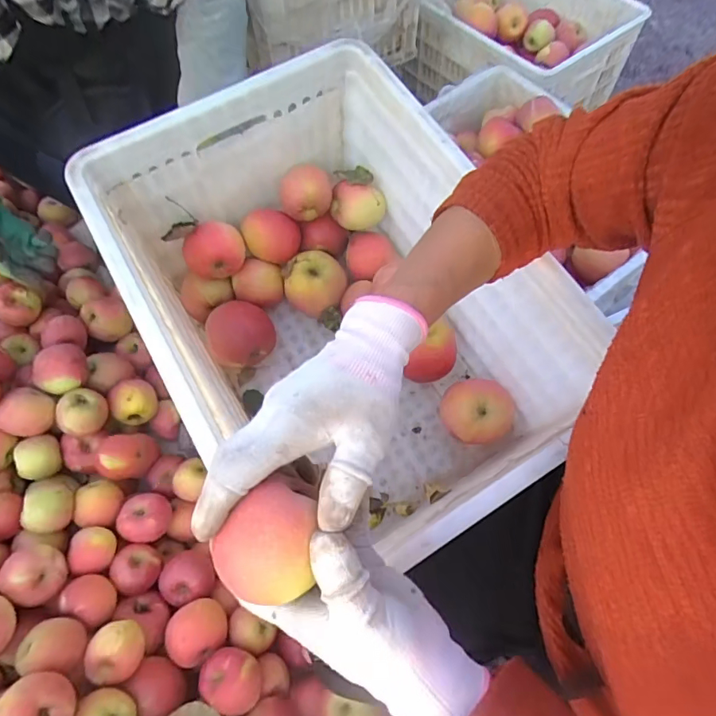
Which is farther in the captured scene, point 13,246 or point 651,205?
point 13,246

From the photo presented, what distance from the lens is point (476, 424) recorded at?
582 mm

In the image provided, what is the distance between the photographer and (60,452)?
0.794m

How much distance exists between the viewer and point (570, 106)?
3.726ft

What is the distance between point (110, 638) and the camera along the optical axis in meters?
0.640

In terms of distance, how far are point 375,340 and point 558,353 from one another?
0.270 metres

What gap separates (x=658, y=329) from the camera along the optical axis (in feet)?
0.764

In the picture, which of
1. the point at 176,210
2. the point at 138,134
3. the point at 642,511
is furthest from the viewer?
the point at 176,210

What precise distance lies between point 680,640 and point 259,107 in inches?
22.41

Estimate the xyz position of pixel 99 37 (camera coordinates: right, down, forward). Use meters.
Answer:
(-0.406, -0.504, 0.744)

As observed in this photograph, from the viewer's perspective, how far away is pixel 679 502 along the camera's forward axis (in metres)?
0.205

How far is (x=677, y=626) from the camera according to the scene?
19.9cm

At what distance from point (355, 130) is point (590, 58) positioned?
2.626 ft

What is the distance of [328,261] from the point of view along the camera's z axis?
655 mm

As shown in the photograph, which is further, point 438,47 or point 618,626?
point 438,47

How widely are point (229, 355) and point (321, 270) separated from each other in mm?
167

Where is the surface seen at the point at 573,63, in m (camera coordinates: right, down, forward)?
(0.473, -0.645, 1.040)

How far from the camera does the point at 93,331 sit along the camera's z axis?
924 mm

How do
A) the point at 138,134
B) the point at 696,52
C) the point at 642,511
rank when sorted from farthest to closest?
the point at 696,52 → the point at 138,134 → the point at 642,511

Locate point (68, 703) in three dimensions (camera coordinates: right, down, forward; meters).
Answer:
(-0.356, 0.425, 0.578)

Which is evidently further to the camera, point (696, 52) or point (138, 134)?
point (696, 52)

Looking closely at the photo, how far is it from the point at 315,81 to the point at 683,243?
47.5 cm

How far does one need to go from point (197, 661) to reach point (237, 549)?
59.0cm
